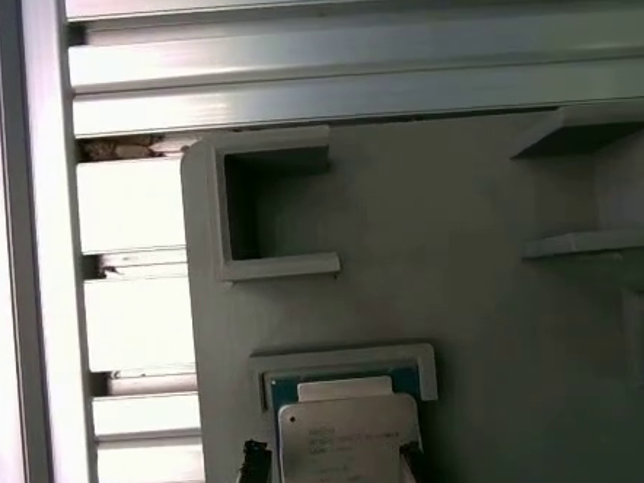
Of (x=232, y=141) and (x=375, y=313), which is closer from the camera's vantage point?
(x=232, y=141)

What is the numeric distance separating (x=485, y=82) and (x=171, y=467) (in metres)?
0.17

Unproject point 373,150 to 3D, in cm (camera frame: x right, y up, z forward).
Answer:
(1.7, 3.0, 19.3)

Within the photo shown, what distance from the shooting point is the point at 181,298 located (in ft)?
0.64

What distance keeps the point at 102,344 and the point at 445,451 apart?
120 mm

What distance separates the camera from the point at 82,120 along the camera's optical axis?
198 millimetres

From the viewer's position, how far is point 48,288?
19.3cm

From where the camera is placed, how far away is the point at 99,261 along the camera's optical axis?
0.20 m

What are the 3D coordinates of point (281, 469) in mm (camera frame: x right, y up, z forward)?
(-12, -69, 170)

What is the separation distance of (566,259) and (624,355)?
3.7 cm

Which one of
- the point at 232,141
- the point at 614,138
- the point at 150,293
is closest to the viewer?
the point at 232,141

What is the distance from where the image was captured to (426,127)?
0.634 ft

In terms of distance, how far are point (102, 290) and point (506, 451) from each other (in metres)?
0.14

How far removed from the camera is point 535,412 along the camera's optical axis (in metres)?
0.19

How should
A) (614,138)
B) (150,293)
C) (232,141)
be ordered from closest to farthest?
(232,141) < (614,138) < (150,293)

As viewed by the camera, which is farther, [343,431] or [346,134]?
[346,134]

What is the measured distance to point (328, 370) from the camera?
0.573 feet

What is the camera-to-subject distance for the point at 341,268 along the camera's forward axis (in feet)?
0.62

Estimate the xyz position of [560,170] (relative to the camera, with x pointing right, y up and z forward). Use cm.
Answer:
(7.8, 2.3, 19.2)

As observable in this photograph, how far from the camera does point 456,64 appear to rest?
201mm

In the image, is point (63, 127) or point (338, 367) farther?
point (63, 127)

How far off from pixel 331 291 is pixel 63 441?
10.5cm

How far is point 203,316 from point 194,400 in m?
0.03
